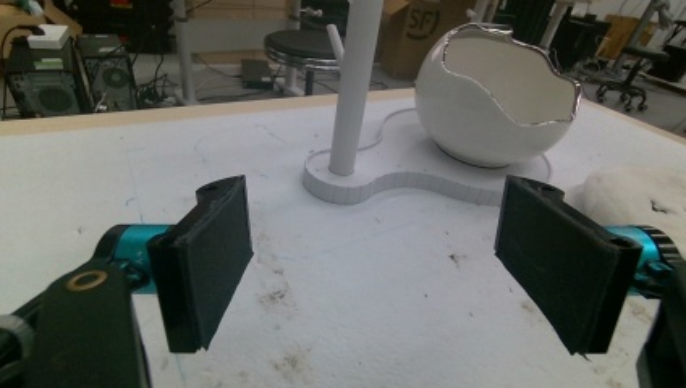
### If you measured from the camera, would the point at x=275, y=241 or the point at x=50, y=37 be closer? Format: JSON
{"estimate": "point at x=275, y=241"}

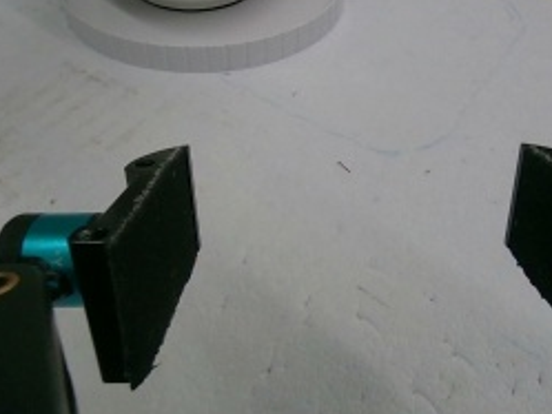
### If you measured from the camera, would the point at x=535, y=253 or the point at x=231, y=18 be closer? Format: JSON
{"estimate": "point at x=535, y=253"}

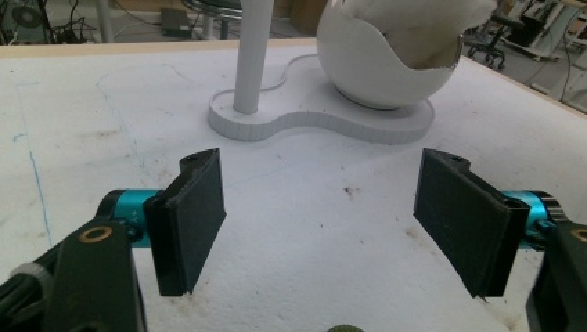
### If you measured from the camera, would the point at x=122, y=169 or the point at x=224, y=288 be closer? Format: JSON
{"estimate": "point at x=224, y=288"}

